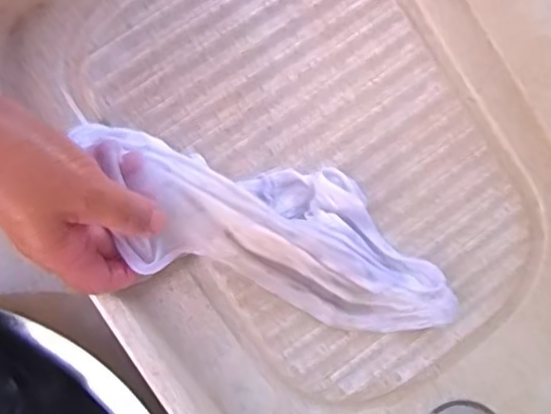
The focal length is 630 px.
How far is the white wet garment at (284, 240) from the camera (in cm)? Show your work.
Edge pixels: (69, 133), (455, 314)
Real size: about 27.7 cm
Size in pixels = sqrt((455 - 69)^2 + (314 - 133)^2) = 426 px
Distance = focal length * real size / size in pixels = 630 * 27.7 / 426 = 41.0 cm
